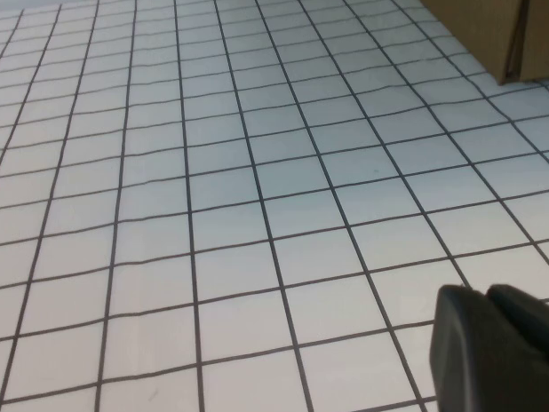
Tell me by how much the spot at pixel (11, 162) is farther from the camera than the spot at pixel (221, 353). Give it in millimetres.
The gap is 155mm.
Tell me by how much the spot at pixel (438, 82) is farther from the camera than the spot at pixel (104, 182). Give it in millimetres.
The gap is 60mm.
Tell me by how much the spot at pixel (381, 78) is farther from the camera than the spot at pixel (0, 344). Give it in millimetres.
The gap is 178mm.
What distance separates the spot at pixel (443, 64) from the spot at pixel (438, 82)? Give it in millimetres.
Roughly 32mm.
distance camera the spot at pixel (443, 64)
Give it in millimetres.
About 476mm.
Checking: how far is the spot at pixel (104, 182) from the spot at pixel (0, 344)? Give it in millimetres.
Just about 139mm.
